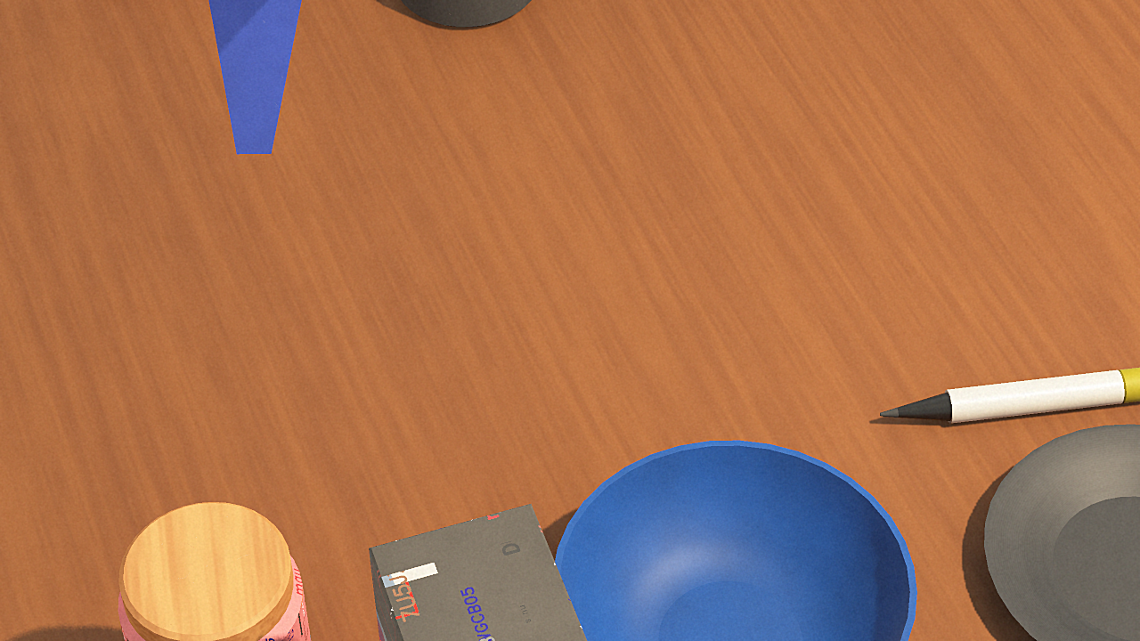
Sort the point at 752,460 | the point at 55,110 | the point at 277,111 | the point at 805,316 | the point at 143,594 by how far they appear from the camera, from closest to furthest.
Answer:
the point at 277,111 < the point at 143,594 < the point at 752,460 < the point at 805,316 < the point at 55,110

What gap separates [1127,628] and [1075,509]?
0.065 m

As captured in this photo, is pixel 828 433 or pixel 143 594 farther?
pixel 828 433

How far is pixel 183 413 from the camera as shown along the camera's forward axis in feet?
3.886

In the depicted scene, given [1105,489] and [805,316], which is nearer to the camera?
[1105,489]

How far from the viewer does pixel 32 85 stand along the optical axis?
133.2 cm

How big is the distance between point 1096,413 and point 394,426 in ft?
1.068

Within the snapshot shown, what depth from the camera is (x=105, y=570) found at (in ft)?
3.693

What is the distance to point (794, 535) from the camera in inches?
43.86

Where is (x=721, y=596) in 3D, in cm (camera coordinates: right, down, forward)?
(6.6, 12.0, 110.8)

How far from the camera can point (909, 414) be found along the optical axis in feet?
3.830

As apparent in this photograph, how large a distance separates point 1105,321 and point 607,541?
28.2 cm

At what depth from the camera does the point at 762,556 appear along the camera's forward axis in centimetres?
111.7

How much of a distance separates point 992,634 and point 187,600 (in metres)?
0.352

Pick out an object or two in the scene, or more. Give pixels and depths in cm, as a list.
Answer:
- marker (1026, 397): 116.7 cm

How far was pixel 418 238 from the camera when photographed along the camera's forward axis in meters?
1.256

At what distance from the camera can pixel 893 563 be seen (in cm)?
107.6

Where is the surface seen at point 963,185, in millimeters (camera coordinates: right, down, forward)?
(197, -68, 1276)
